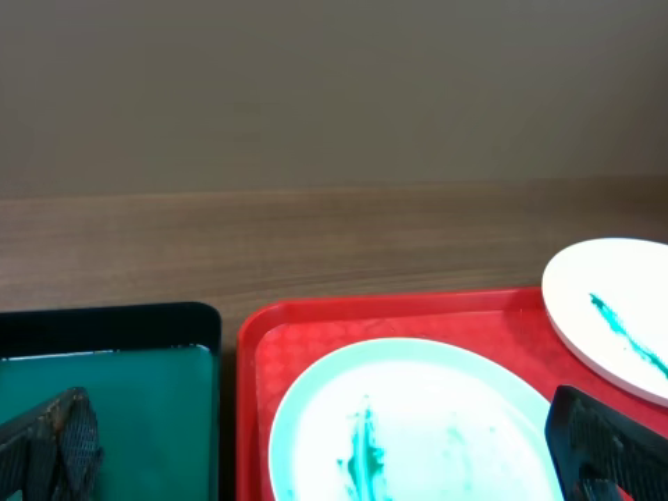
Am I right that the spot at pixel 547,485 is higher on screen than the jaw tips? no
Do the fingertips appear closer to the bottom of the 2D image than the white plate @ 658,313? yes
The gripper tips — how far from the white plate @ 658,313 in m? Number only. 0.423
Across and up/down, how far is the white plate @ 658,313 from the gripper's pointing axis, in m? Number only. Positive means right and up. (0.297, -0.151)
